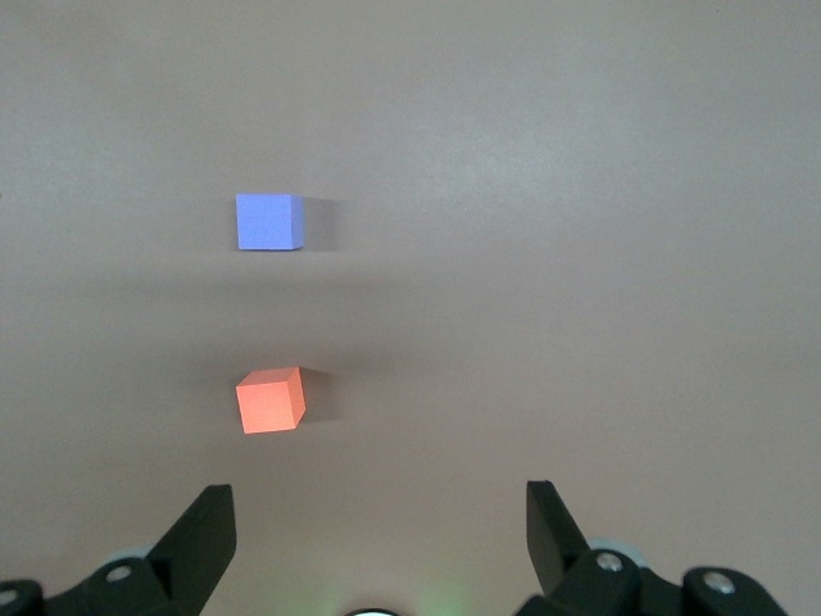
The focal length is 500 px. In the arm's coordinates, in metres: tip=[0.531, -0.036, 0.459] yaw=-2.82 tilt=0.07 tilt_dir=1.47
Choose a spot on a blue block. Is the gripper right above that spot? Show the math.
Blue block: at (270, 218)
Going straight down, the gripper lands at: (411, 291)
Gap right in the image ≈ -0.154 m
Gap up in the image ≈ 0.092 m
Image right, in the arm's axes = (cos(yaw), sin(yaw)) = (cos(-2.82), sin(-2.82)) = (-0.949, -0.316)
Image up, in the arm's axes = (-sin(yaw), cos(yaw)) = (0.316, -0.949)
Move = gap right × image right + gap up × image up = -0.154 × (-0.949, -0.316) + 0.092 × (0.316, -0.949) = (0.175, -0.039) m
Target = tip + move = (0.531, -0.036) + (0.175, -0.039) = (0.706, -0.075) m
Distance to move = √(0.175² + (-0.039)²) = 0.179 m
Lined up (within 0.02 m)? 0.179 ≥ 0.02, so no
